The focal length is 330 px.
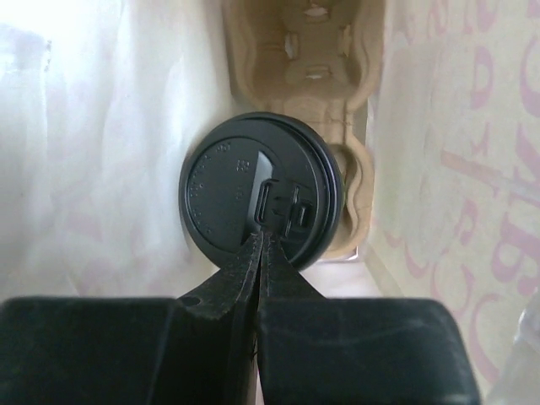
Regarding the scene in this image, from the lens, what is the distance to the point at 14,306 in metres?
0.03

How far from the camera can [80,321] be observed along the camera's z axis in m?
0.03

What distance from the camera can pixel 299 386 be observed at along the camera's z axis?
0.095ft

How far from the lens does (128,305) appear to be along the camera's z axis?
0.112ft

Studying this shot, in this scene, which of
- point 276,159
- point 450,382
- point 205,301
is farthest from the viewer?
point 276,159

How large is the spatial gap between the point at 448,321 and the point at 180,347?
0.094ft

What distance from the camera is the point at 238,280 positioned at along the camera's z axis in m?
0.09

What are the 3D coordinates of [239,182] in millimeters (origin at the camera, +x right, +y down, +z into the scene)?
(-17, -8, 154)

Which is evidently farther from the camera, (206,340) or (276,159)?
(276,159)

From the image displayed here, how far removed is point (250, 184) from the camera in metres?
0.15

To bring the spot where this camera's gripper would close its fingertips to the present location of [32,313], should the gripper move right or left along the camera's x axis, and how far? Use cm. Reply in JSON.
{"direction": "left", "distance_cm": 2.0}

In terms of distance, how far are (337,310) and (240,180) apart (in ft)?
0.41

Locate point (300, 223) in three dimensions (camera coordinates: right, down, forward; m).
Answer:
(0.011, 0.010, 0.149)

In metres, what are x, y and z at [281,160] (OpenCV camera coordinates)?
(0.002, -0.018, 0.149)

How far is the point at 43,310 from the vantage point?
34 millimetres

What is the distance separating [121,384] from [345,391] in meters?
0.02

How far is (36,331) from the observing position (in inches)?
1.27

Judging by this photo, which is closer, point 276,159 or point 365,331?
point 365,331

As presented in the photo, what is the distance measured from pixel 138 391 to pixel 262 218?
0.12 m

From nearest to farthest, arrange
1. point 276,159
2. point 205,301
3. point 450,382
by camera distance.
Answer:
1. point 450,382
2. point 205,301
3. point 276,159

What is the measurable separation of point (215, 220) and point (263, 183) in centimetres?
3.1

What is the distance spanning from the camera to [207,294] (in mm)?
81

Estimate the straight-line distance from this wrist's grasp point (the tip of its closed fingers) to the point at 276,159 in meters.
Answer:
0.04

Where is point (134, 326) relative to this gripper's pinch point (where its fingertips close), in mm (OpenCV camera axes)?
(-9, -6, -117)
